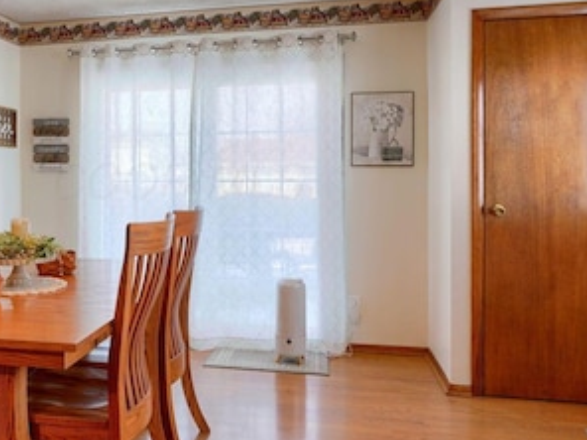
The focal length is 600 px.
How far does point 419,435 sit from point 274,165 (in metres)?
1.88

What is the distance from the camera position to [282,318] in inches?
150

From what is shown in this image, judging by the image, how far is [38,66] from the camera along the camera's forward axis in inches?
165

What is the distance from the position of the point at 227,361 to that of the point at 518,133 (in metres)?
2.09

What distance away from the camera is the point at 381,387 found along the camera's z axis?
139 inches

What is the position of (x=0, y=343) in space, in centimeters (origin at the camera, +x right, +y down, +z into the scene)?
(-76, 33, 148)

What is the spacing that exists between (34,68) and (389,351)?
324 centimetres

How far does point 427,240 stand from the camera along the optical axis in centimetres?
412

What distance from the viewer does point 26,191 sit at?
4290mm

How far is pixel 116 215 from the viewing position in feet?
13.7

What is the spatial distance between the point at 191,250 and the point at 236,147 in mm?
1778

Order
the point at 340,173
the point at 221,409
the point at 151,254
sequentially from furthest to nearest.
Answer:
1. the point at 340,173
2. the point at 221,409
3. the point at 151,254

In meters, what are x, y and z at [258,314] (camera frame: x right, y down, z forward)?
(-0.26, 0.63, 4.13)

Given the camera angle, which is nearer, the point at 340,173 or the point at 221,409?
the point at 221,409

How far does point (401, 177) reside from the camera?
13.5ft

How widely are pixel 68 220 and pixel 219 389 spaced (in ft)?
6.00

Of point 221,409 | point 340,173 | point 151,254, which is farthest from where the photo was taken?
point 340,173

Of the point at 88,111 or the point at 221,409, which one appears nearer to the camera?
the point at 221,409

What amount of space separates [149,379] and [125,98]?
2556 mm

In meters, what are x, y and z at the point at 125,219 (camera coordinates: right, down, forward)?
(-1.21, -0.01, 4.20)

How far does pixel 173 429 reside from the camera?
2.24 metres

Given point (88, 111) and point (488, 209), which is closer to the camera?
point (488, 209)

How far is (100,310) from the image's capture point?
1877mm
